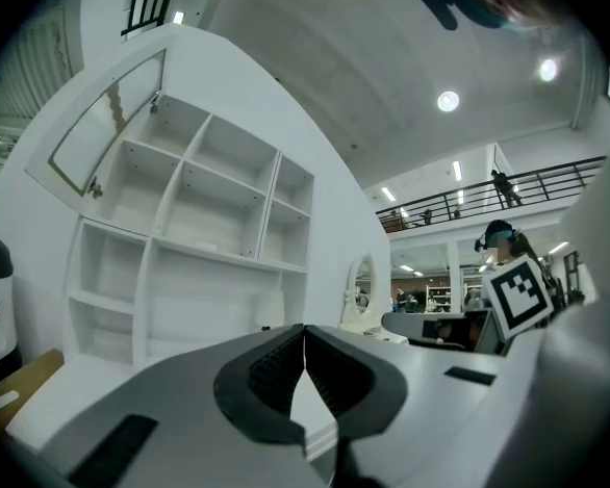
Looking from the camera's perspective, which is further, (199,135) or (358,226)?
(358,226)

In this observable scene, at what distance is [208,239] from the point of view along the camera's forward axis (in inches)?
29.16

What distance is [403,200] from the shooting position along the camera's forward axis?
514.8 cm

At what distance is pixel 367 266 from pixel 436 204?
400.4 centimetres

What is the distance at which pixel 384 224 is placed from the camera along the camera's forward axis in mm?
5014

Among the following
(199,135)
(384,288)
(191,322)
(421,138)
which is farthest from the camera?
(421,138)

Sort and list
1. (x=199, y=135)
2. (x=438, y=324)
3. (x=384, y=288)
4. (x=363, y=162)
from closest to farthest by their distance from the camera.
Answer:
1. (x=438, y=324)
2. (x=199, y=135)
3. (x=384, y=288)
4. (x=363, y=162)

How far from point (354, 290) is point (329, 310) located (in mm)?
338

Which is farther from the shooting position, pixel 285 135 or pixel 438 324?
pixel 285 135

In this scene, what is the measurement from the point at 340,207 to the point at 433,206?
14.252ft

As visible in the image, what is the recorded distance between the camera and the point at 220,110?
841 mm

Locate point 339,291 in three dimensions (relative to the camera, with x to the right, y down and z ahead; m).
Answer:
(0.314, 0.432, 1.363)

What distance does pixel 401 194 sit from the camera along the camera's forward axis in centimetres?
525.6

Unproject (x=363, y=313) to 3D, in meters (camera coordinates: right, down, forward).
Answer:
(0.617, 0.732, 1.514)

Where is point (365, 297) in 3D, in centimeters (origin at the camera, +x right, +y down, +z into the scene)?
(68.7, 59.9, 165.8)

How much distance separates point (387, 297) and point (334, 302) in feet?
4.157

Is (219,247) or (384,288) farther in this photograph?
(384,288)

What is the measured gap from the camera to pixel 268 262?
68.5cm

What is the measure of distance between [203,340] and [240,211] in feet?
2.410

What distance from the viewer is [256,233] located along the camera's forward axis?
70.0 centimetres

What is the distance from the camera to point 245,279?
84.3 centimetres

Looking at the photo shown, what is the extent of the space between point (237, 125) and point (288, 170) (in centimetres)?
40.5

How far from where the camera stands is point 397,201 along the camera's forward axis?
209.13 inches
